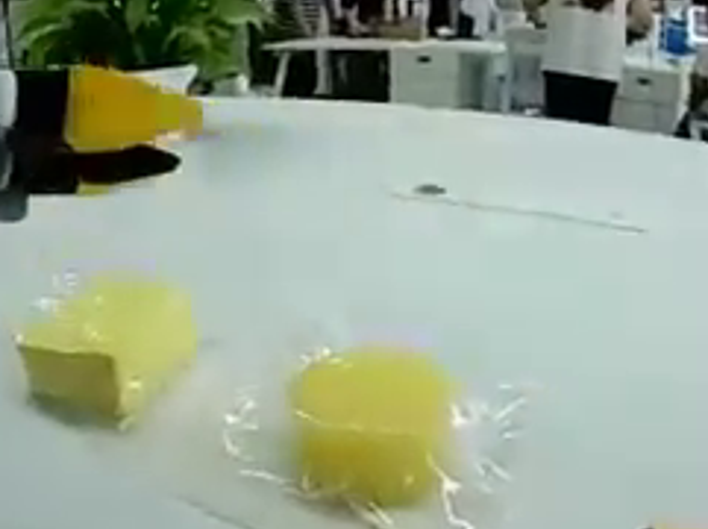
If you numbered the leafy green plant and the soft yellow silicone block @ (371,412) from left to right, which would get number 1: the leafy green plant or the soft yellow silicone block @ (371,412)? the leafy green plant
Suppose a sheet of paper hides the photo's right half. Would most of the leafy green plant be hidden? no
If depth is the z coordinate along the optical axis, pointing away from the lens, is the depth of the soft yellow silicone block @ (371,412) higher than that of the leafy green plant? no
Judging sizes from this photo as if everything were the same distance away, would you overestimate or underestimate the size of the leafy green plant relative to the soft yellow silicone block @ (371,412)? underestimate
